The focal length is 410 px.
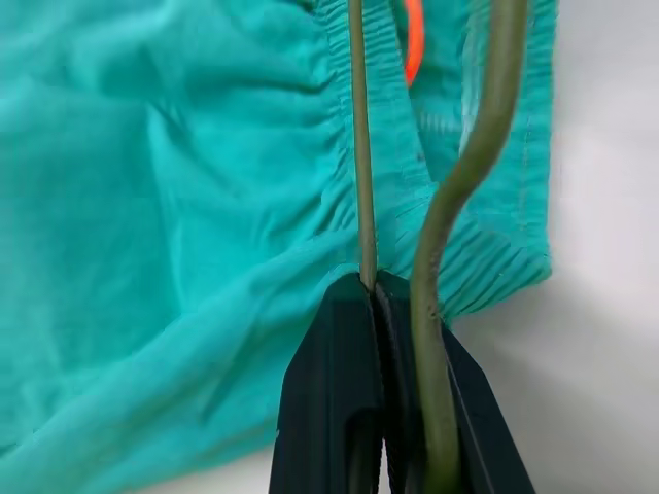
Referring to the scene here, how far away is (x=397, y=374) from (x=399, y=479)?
16 millimetres

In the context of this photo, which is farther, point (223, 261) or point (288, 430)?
point (223, 261)

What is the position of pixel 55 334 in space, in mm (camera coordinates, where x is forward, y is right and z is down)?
(118, -80, 26)

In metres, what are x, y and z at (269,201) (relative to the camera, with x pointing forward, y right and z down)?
(0.118, -0.016, -0.013)

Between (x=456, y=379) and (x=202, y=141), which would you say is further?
(x=202, y=141)

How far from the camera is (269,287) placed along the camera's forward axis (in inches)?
3.97

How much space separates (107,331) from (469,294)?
102 mm

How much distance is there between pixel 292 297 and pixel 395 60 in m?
0.073

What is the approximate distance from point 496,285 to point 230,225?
0.075m

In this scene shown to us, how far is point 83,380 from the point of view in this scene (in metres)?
0.117

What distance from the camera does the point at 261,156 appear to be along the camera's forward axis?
0.122 m

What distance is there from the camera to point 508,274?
0.337 feet

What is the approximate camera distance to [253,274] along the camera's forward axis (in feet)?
0.334

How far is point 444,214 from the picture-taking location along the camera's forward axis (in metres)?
0.060

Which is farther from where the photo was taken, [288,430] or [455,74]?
[455,74]

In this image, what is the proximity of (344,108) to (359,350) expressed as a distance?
8.6 centimetres

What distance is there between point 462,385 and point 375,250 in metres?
0.036

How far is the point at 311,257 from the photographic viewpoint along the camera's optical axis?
0.103 metres

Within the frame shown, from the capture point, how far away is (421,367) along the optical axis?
63mm

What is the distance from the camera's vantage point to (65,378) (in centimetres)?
11.8

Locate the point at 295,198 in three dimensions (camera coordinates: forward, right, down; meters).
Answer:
(0.117, -0.009, -0.014)
